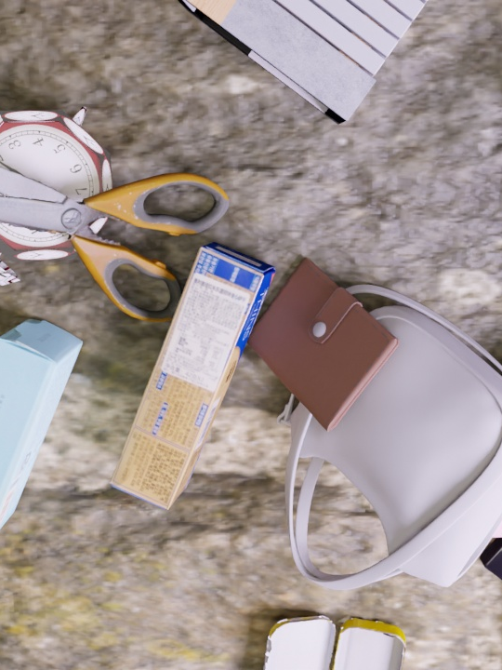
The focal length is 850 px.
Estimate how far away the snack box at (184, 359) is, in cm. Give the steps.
Endpoints: (241, 253), (142, 500)
True size ~ 21.1 cm
Size in pixels = sqrt((241 - 142)**2 + (500 - 253)**2) = 266 px
Depth = focal length * true size / size in pixels = 850 * 21.1 / 266 = 67.4 cm
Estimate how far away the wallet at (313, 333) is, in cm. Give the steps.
Endpoints: (270, 304), (368, 383)
True size ~ 9.7 cm
Size in pixels = sqrt((368 - 270)**2 + (383 - 304)**2) = 126 px
Depth = focal length * true size / size in pixels = 850 * 9.7 / 126 = 65.4 cm
